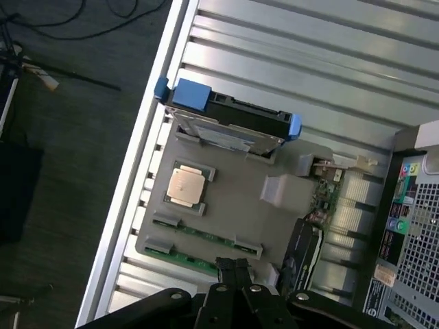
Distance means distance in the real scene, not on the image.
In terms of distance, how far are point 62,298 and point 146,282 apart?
44.05 inches

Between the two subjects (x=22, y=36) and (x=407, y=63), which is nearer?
(x=407, y=63)

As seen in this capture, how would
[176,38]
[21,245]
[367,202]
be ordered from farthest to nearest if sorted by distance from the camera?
[21,245] → [176,38] → [367,202]

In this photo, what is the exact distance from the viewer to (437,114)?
36.1 centimetres

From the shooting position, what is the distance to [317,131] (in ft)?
1.21

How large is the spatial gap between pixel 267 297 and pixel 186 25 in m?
0.38

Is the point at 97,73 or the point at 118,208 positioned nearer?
the point at 118,208

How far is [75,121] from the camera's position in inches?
49.50

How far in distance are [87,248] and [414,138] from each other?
4.201 feet

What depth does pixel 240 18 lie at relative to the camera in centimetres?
37.9

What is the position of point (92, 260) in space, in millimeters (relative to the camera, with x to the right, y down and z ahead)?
(-570, 419, 1206)

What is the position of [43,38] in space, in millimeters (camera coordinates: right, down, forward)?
(-856, -631, 1297)

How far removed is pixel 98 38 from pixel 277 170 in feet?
4.25

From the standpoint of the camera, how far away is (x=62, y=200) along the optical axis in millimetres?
1234

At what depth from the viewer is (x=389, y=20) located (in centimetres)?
37.2

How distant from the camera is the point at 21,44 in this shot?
130.0 cm

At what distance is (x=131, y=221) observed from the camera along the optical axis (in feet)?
1.21
